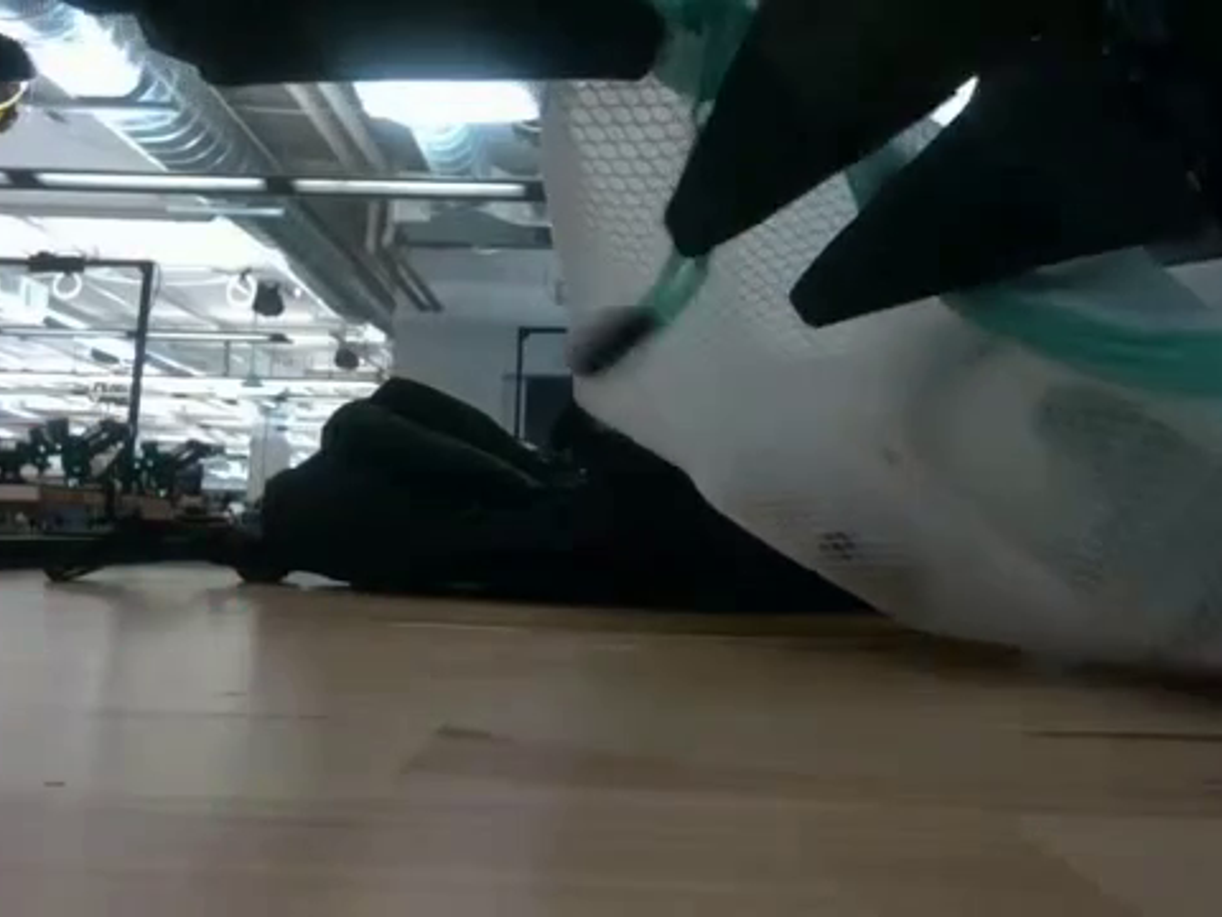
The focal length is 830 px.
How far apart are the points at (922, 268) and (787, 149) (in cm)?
5.3
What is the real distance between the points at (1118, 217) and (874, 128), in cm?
6.1
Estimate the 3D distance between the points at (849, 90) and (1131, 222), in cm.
7.3
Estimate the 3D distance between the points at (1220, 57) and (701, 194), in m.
0.091
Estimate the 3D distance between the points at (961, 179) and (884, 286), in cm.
2.6
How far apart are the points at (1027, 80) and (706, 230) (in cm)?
7.8
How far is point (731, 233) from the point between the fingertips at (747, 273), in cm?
2.4
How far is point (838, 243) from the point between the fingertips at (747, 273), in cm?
2.5
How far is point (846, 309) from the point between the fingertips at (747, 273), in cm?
2.5
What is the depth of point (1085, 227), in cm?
16.0
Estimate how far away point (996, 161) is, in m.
0.170
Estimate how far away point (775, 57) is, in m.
0.141
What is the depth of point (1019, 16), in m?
0.111
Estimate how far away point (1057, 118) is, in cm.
16.5
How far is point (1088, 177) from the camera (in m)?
0.158
